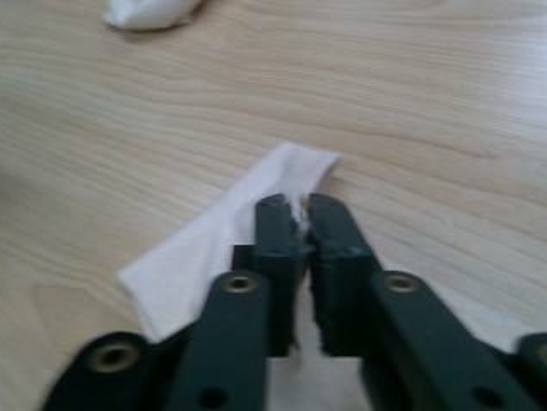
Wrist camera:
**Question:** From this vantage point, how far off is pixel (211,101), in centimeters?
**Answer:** 19.3 centimeters

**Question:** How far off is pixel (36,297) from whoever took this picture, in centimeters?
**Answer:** 15.2 centimeters

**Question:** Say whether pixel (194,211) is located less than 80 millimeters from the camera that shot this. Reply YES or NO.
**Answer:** NO

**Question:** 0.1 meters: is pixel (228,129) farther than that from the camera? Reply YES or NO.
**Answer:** YES

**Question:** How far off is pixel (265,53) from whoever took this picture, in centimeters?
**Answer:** 20.4 centimeters

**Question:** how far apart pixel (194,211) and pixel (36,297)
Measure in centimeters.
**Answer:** 7.4 centimeters

